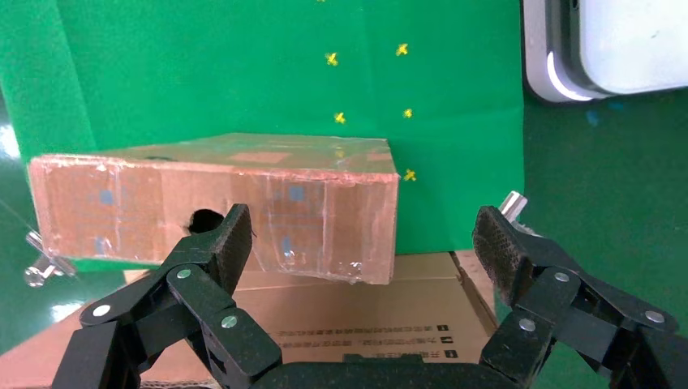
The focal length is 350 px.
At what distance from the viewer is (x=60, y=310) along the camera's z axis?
0.416 m

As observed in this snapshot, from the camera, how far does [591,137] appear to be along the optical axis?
0.401 meters

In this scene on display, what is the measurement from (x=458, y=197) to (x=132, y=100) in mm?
373

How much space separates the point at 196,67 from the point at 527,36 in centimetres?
35.3

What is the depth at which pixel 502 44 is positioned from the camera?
14.76 inches

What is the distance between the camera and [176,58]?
1.211 ft

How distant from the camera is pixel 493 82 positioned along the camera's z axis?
38.2cm

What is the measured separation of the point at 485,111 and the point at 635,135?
0.183 meters

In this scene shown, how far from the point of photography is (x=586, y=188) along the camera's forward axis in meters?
0.411

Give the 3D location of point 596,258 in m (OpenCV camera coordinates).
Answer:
(0.306, 0.072, 0.425)

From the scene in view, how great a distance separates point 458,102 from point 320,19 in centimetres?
17.2

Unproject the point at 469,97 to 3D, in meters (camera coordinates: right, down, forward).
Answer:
(0.136, -0.111, 0.384)

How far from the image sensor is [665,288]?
435 mm

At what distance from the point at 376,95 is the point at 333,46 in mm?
68

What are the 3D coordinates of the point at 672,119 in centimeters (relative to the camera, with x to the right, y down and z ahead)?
(37.6, -9.1, 40.1)

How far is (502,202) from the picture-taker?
404mm

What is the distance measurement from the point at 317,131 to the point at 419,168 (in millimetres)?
121

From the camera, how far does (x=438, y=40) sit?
1.224 feet
